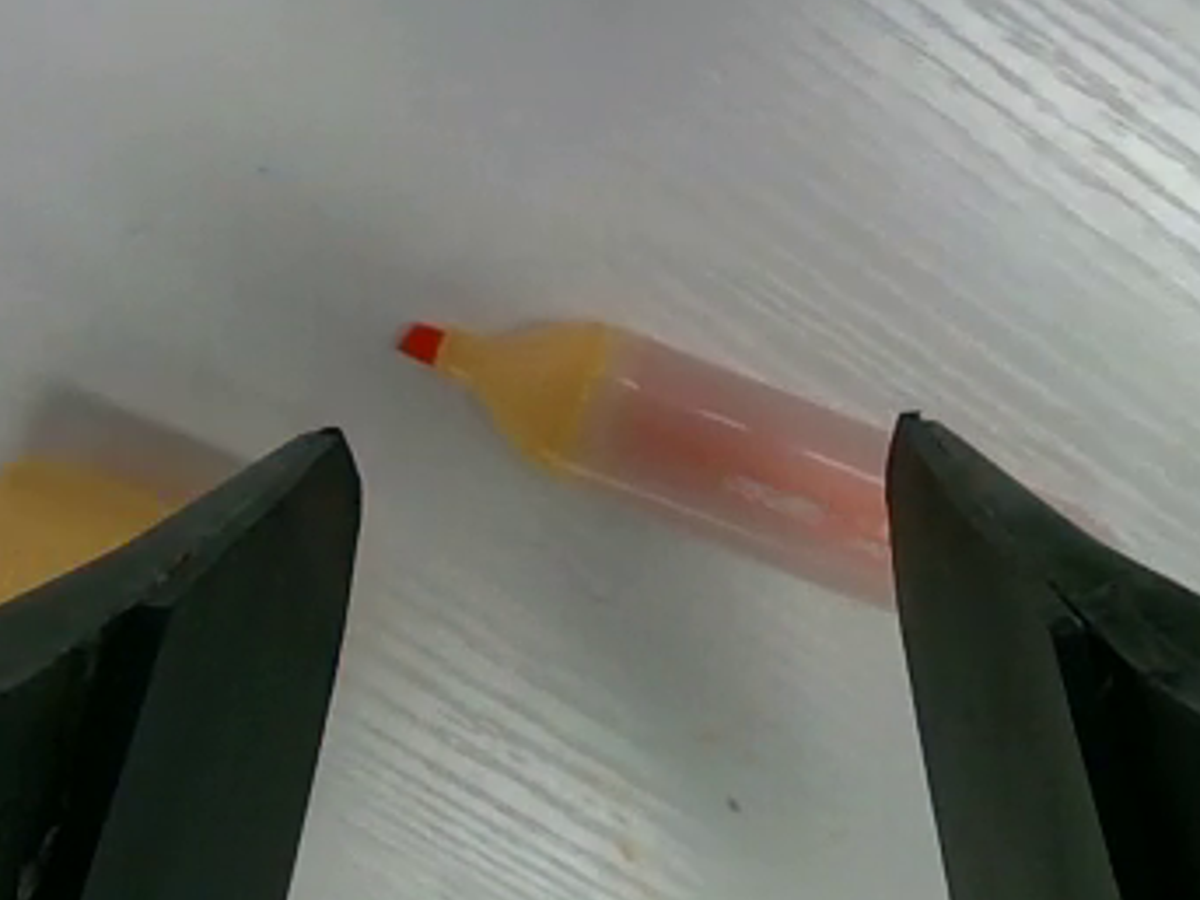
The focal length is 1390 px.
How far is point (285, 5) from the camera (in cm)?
19.3
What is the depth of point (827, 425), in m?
0.201
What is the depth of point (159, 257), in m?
0.196
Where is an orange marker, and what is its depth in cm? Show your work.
Pixel: (736, 457)
Edge pixels: (636, 495), (689, 358)
Apparent size = √((689 − 636)² + (495 − 358)²) = 147 px
Physical size ≈ 2.1 cm
Distance = focal length × physical size ÷ apparent size = 1390 × 2.1 ÷ 147 = 19.9 cm
